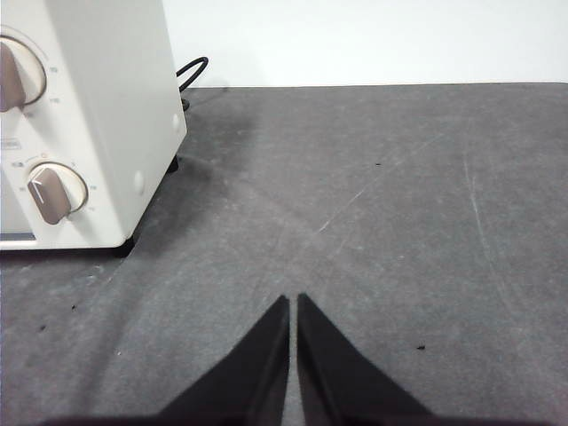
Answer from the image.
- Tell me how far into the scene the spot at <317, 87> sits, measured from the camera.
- Its depth is about 68.0 cm.
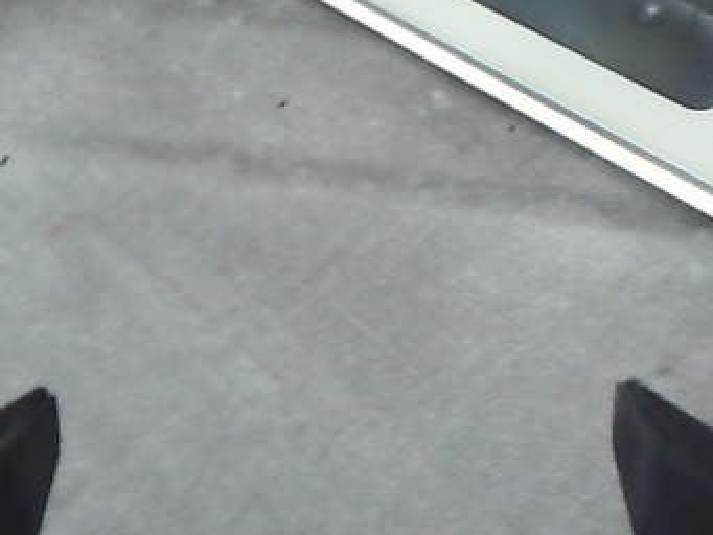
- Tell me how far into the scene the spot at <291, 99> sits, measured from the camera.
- Its depth is about 40.8 cm.
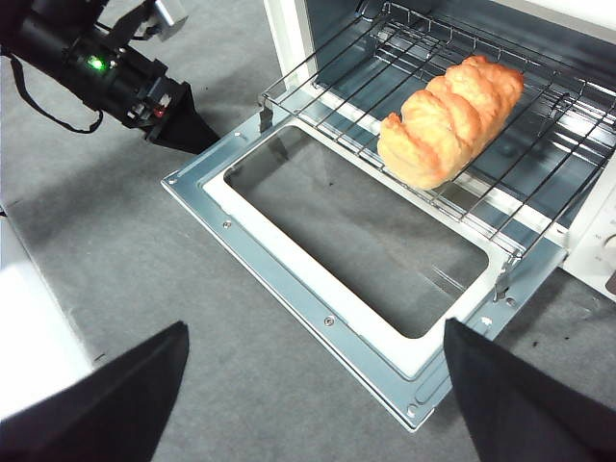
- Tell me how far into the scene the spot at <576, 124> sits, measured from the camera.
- Its depth is about 37.0 cm.
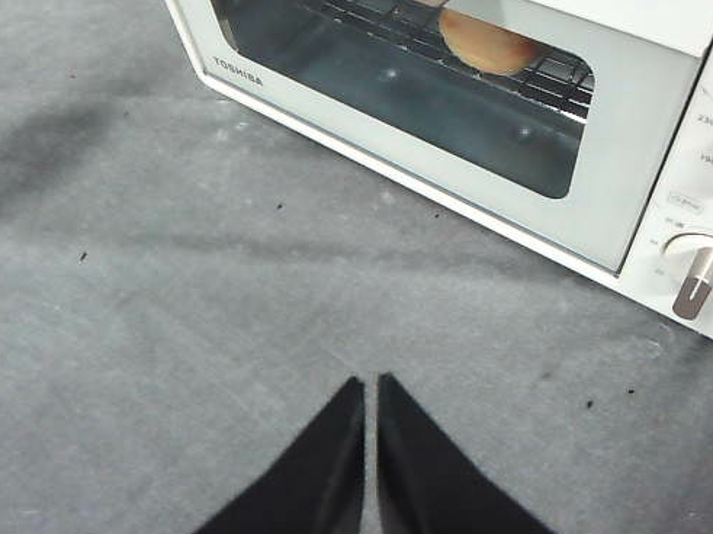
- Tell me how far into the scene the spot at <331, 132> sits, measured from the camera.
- Its depth is about 39.8 cm.
